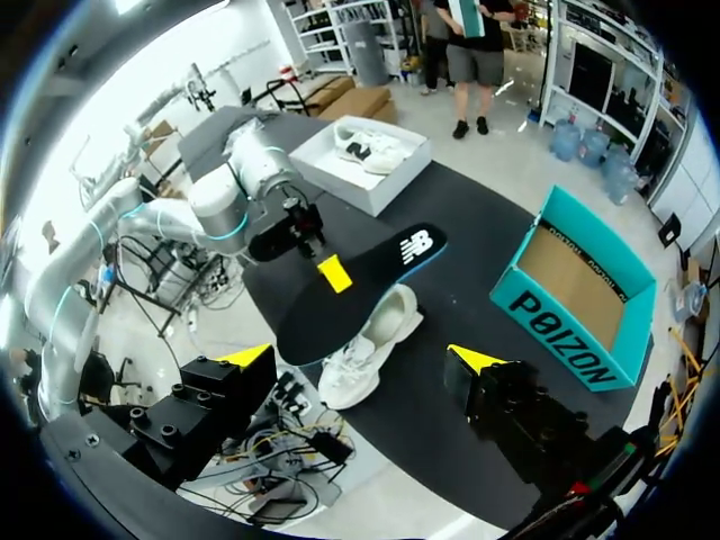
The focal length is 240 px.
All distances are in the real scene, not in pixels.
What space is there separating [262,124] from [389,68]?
273.1 centimetres

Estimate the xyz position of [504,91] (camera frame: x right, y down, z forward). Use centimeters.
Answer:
(202.9, -247.0, 225.1)

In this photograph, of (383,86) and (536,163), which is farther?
(383,86)

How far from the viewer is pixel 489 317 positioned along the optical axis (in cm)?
46.3

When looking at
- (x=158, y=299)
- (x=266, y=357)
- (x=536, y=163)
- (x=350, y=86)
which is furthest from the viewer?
(x=350, y=86)

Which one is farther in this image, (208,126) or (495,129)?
(495,129)

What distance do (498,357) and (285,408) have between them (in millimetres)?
1050

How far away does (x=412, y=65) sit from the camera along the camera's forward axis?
7.702 feet

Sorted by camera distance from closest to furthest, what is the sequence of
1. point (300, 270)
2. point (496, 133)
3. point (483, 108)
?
point (300, 270) < point (483, 108) < point (496, 133)

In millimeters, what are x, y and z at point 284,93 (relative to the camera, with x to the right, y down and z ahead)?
(-1562, -3436, 3691)

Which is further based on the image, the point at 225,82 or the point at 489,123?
the point at 225,82

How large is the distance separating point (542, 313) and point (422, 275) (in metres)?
0.289

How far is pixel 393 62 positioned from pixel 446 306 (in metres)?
3.634

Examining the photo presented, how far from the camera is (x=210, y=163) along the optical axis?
1.136 meters

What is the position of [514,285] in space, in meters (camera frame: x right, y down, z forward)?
(0.282, 0.037, 0.375)

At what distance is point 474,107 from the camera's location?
2.134m

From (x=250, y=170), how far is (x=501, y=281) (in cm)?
49.8

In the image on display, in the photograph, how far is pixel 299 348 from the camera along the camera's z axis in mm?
254

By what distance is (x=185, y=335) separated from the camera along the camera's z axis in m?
1.537

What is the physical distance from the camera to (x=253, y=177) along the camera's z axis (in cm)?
33.6

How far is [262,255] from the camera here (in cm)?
32.0

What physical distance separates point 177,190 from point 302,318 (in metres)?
4.003

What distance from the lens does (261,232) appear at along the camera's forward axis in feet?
0.964
